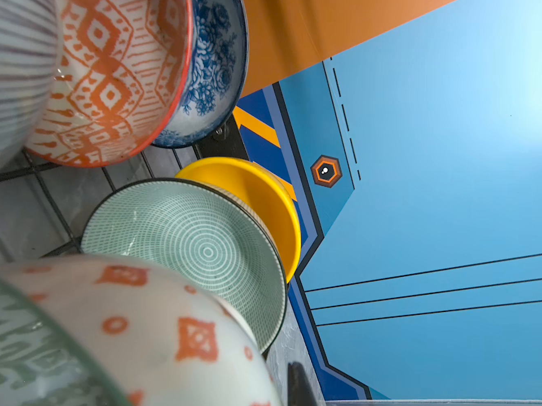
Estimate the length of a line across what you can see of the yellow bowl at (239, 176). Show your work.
True span ≈ 8.8 cm
Edge pixels: (206, 158), (300, 246)
Span in the image = √((300 - 206)² + (246 - 158)²) = 129 px
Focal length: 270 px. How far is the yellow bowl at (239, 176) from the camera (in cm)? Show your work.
Distance = focal length × true span / span in the image = 270 × 8.8 / 129 = 18.4 cm
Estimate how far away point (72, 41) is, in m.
0.156
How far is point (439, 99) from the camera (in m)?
0.345
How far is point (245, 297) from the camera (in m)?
0.168
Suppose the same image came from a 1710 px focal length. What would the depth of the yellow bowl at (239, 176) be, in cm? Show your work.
Distance = focal length × true span / span in the image = 1710 × 8.8 / 129 = 116.7 cm
